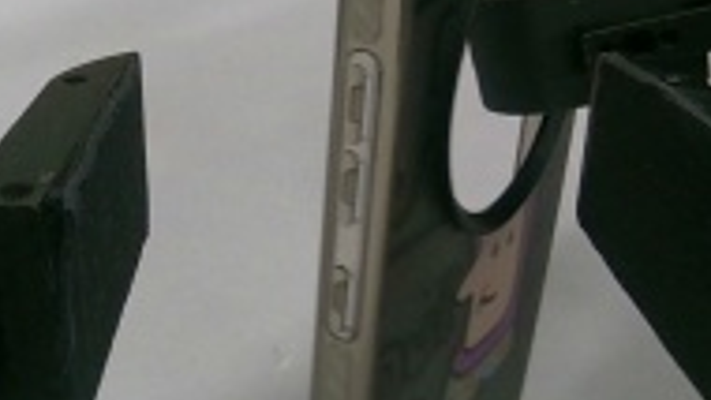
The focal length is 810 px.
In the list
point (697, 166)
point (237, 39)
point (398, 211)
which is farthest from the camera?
point (237, 39)

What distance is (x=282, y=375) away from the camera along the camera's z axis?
0.796 ft

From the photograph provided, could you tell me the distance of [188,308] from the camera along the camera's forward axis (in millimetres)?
242

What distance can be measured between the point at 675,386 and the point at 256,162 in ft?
0.513

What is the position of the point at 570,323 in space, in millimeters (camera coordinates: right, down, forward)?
(71, 40, 284)

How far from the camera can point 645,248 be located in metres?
0.094

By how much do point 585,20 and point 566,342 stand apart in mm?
164

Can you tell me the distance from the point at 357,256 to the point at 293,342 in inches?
5.69

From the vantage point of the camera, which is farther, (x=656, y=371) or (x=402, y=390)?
(x=656, y=371)

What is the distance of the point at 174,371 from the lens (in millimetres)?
232

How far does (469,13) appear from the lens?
0.354ft

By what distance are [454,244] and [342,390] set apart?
2.7 centimetres

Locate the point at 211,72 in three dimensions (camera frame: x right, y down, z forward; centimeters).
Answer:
(-5.2, -4.5, 28.3)

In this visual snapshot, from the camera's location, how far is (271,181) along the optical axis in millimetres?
271

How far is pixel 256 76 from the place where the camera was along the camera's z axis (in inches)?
11.38

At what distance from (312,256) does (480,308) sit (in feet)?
0.414

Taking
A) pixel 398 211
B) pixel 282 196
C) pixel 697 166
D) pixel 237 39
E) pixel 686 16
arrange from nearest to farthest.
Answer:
pixel 697 166 → pixel 398 211 → pixel 686 16 → pixel 282 196 → pixel 237 39

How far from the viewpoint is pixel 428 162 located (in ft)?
0.361

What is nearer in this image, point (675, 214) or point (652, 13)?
point (675, 214)

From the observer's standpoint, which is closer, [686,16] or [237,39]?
[686,16]

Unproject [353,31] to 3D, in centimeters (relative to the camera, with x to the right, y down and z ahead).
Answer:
(0.0, -2.1, 9.9)

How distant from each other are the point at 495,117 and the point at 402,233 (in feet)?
0.703

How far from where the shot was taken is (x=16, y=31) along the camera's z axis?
0.265m
